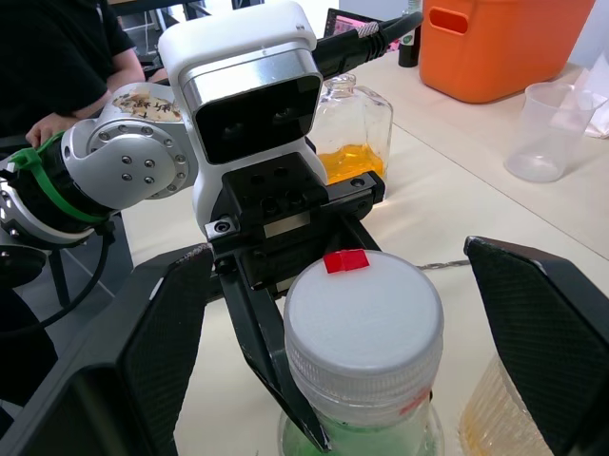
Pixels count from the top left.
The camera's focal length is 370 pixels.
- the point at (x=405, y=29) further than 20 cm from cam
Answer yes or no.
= No
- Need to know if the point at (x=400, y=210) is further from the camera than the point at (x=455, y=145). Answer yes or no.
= No
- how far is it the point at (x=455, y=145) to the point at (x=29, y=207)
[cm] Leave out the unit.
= 46
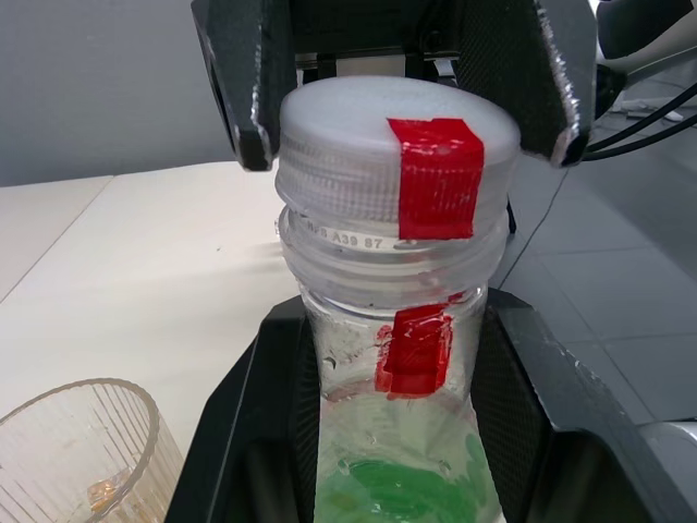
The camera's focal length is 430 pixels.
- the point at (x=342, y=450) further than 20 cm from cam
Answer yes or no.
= No
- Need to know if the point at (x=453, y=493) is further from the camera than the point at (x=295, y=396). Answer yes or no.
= Yes
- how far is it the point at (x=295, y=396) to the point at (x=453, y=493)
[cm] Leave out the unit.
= 5
